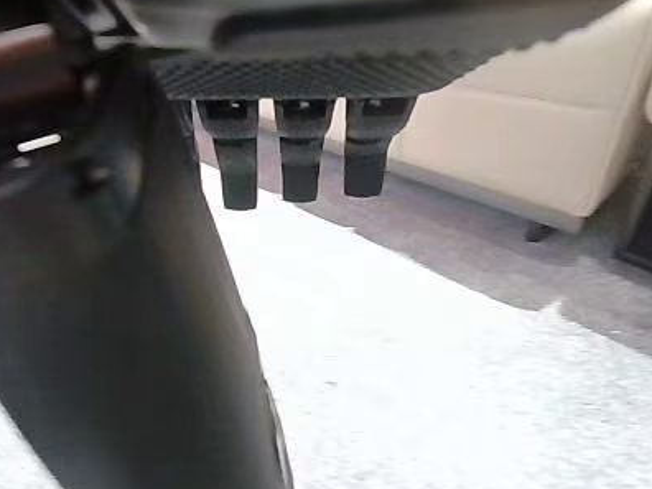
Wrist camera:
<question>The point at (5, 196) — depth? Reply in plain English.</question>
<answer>Along the camera's viewing axis, the point at (5, 196) is 4.4 cm out.</answer>
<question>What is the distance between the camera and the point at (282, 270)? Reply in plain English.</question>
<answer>In camera coordinates, the point at (282, 270) has a depth of 76.2 cm.</answer>
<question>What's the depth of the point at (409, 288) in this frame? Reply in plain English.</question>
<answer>The distance from the camera to the point at (409, 288) is 71.6 cm.</answer>
